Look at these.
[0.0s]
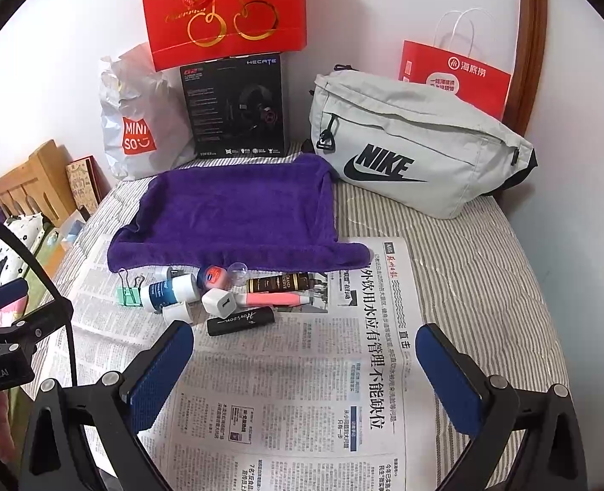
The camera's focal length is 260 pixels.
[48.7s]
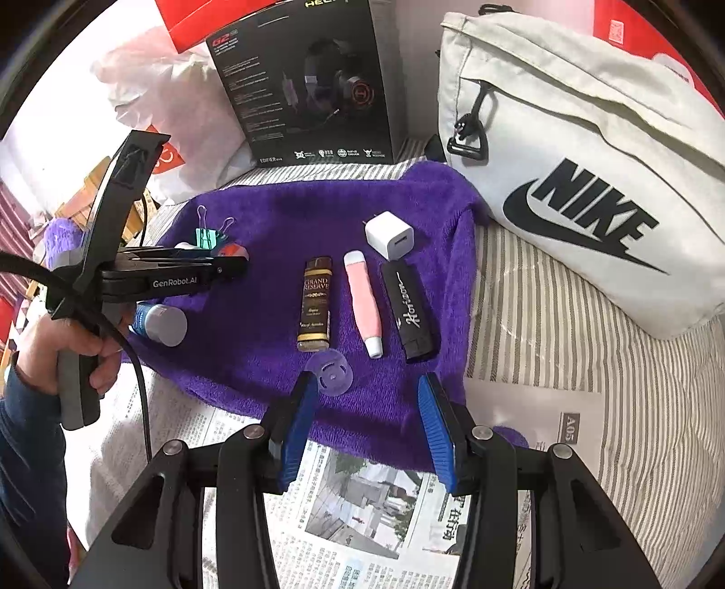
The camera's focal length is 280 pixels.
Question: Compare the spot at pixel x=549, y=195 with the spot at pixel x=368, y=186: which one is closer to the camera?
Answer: The spot at pixel x=549, y=195

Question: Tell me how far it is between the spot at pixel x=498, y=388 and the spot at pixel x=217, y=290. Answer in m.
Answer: 0.251 m

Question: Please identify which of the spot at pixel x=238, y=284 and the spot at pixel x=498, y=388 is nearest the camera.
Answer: The spot at pixel x=498, y=388

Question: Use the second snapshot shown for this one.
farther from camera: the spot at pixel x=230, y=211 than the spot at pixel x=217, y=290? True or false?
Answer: True

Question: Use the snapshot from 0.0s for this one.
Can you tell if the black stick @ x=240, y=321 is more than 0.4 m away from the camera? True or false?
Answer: False

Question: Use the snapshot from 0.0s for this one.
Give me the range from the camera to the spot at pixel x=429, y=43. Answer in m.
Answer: 0.392 m

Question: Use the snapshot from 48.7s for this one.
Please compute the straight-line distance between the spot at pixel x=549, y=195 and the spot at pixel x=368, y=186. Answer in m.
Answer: 0.154 m

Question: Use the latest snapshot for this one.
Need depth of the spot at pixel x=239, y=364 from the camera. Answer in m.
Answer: 0.196 m

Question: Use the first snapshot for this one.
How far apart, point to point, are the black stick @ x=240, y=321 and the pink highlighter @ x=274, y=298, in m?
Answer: 0.050 m

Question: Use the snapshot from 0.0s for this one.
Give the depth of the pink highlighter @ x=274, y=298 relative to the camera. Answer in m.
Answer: 0.307 m

